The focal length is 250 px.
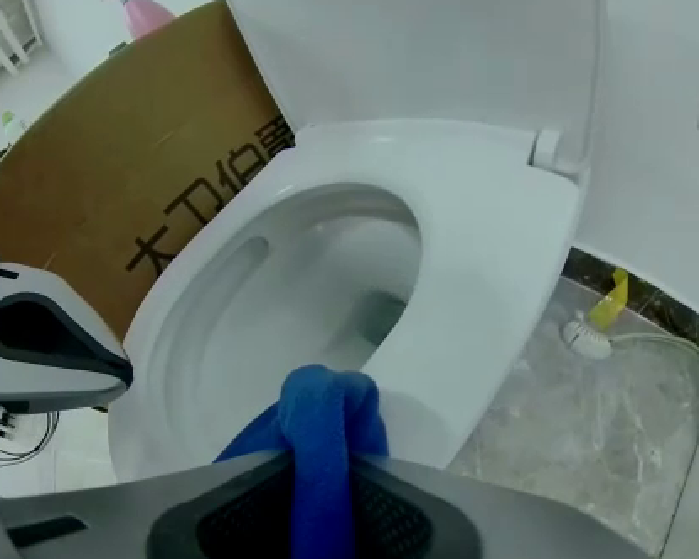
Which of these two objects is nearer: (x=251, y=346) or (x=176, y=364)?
(x=176, y=364)

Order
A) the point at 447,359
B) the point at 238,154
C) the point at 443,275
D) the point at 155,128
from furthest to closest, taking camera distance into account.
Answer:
the point at 238,154, the point at 155,128, the point at 443,275, the point at 447,359

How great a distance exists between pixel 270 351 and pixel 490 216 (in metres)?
0.320

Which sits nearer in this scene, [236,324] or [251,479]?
[251,479]

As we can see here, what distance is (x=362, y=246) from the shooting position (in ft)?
1.191

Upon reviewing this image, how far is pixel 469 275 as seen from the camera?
0.157m

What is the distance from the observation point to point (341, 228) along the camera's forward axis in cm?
35.1

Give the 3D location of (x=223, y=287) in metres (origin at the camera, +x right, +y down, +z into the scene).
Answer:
(-0.171, 0.006, 0.323)

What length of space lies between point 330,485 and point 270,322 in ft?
1.024

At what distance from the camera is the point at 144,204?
0.914 feet

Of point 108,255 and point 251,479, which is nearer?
point 251,479

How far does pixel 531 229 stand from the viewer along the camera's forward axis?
157 millimetres

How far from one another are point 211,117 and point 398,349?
0.376m

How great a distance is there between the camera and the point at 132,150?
24.6 cm

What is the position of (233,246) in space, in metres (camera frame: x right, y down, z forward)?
(-0.145, -0.045, 0.306)

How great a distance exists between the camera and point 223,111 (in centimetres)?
30.9

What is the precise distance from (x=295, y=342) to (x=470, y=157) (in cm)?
32.3

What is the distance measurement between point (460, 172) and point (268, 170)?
0.832ft

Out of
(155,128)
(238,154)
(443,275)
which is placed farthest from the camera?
(238,154)

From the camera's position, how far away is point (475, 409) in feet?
0.363

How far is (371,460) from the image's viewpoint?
83 mm

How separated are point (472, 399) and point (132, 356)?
1.145ft

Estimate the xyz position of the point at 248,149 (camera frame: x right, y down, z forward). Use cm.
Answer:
(-14.6, -20.1, 35.6)
